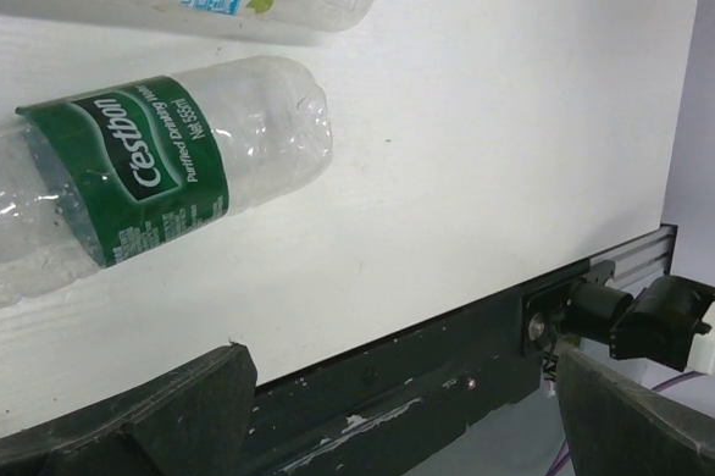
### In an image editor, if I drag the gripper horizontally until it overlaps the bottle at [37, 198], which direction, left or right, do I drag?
left

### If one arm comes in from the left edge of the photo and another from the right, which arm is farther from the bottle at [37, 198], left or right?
right

